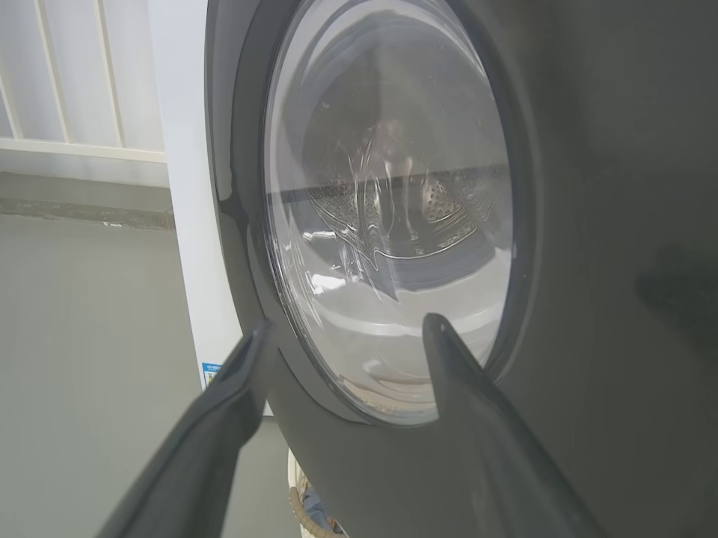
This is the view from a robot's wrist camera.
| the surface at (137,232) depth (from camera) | 124 centimeters |
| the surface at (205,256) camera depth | 49 centimeters |
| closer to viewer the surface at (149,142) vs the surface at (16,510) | The surface at (16,510) |
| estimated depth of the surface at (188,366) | 75 centimeters |
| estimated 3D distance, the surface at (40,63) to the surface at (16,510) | 117 centimeters |
